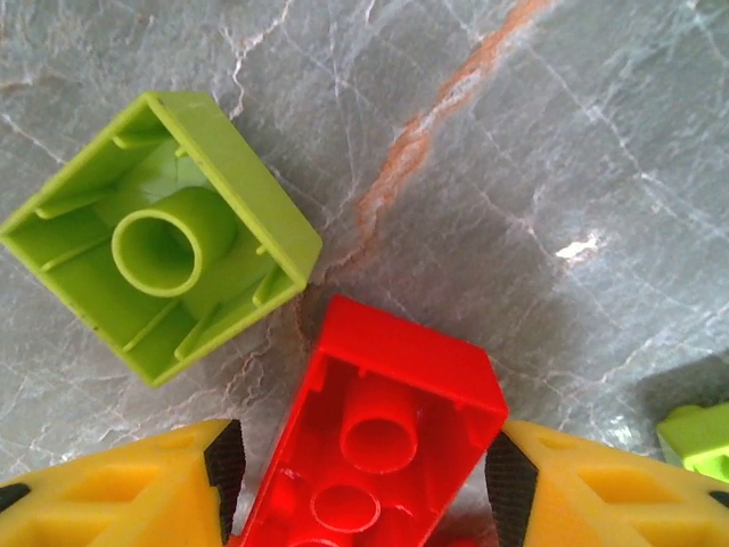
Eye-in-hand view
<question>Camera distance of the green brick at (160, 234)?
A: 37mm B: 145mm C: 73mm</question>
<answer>C</answer>
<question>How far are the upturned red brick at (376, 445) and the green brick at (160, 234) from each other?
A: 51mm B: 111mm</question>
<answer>A</answer>
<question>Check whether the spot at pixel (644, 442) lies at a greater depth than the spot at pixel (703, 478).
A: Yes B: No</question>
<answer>A</answer>
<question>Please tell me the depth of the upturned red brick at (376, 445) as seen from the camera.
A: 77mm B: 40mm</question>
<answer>A</answer>
